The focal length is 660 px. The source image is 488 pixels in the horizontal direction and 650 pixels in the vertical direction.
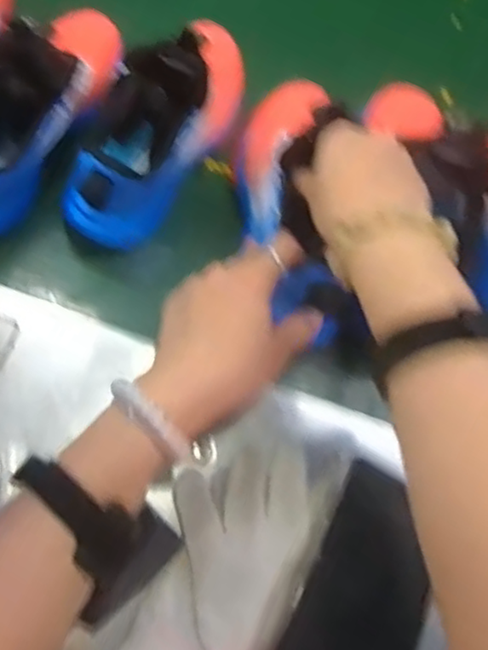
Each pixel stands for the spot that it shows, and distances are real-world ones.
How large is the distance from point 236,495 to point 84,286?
193 mm

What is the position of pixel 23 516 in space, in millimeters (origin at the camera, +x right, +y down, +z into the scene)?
(-117, 100, 354)

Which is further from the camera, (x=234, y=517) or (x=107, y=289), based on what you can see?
(x=107, y=289)

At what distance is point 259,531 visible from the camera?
44.1 cm

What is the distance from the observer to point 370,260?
36.0 centimetres

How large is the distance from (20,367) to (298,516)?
0.663ft

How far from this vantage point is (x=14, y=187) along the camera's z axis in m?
0.460

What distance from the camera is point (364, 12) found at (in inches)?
27.44

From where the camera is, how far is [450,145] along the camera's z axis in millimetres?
467

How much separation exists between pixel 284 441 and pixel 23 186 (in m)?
0.256

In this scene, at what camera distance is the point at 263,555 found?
43.7 cm

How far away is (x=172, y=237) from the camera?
0.551m

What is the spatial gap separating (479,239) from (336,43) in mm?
325

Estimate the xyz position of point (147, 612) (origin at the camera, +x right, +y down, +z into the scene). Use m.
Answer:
(-0.059, 0.163, 0.415)

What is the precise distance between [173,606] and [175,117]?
31.3 cm

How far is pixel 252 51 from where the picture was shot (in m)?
0.708

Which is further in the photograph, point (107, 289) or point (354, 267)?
point (107, 289)

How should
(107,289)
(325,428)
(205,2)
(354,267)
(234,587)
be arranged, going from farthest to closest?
(205,2)
(107,289)
(325,428)
(234,587)
(354,267)

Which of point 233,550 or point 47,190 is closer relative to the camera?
point 233,550

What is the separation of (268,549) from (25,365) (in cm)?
19.3

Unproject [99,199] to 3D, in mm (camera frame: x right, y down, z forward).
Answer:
(-103, -90, 456)

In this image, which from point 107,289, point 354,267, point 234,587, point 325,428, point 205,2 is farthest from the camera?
point 205,2

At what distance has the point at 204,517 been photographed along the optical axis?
17.23 inches
